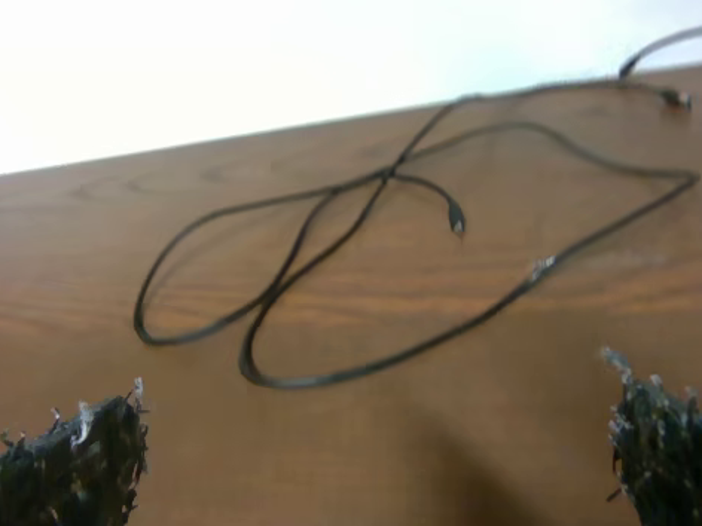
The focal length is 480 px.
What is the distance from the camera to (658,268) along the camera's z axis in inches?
11.50

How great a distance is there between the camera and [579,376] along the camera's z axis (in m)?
0.25

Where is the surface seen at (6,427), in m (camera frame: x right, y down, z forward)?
(-0.229, 0.109, 0.324)

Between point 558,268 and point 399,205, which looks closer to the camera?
point 558,268

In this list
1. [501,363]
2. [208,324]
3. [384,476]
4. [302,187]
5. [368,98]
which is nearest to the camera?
[384,476]

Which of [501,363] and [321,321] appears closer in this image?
[501,363]

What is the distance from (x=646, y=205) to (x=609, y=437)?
0.19 m

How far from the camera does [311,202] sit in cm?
45.8

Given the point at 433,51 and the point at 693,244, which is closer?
the point at 693,244

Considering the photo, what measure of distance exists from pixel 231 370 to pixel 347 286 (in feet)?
0.33

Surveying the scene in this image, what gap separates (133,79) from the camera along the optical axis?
0.62 meters

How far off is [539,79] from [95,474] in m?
0.57

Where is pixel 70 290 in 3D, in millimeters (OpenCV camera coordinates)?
(-254, 25, 440)

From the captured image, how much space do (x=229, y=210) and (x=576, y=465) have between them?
0.38m

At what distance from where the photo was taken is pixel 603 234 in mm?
327

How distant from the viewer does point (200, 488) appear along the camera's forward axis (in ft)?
0.83

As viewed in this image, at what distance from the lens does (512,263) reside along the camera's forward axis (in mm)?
328

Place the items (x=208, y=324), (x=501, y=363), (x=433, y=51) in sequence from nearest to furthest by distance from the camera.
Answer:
(x=501, y=363) < (x=208, y=324) < (x=433, y=51)

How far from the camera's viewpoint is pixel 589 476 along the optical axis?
0.21 metres

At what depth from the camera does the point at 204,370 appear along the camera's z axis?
32.1 cm

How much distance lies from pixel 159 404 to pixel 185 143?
0.45 metres

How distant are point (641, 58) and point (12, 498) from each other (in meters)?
0.61

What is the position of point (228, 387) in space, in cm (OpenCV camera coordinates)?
(-7.7, 7.8, 30.4)
